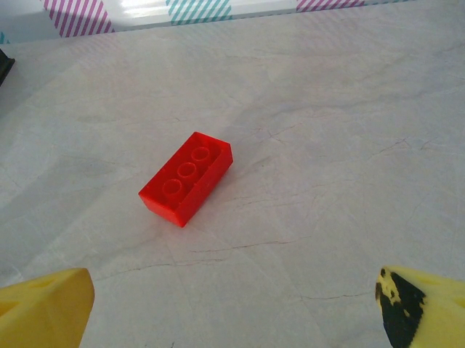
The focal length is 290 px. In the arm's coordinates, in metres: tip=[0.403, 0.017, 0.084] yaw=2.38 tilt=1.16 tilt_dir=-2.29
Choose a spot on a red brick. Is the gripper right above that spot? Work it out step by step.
Red brick: pixel (187, 178)
Where the gripper would land: (248, 331)
Offset right in the picture ≈ -0.033 m
Offset up in the picture ≈ 0.084 m
Picture right, in the arm's axes = (cos(yaw), sin(yaw)) = (cos(2.38), sin(2.38)) = (-0.724, 0.690)
Picture up, in the arm's axes = (-sin(yaw), cos(yaw)) = (-0.690, -0.724)
Move = offset right · picture right + offset up · picture up = -0.033 · (-0.724, 0.690) + 0.084 · (-0.690, -0.724) = (-0.034, -0.084) m
Target = tip + move = (0.403, 0.017) + (-0.034, -0.084) = (0.369, -0.067) m
Length of the move = √((-0.034)² + (-0.084)²) = 0.091 m
Lined up (within 0.02 m)? 0.091 ≥ 0.02, so no
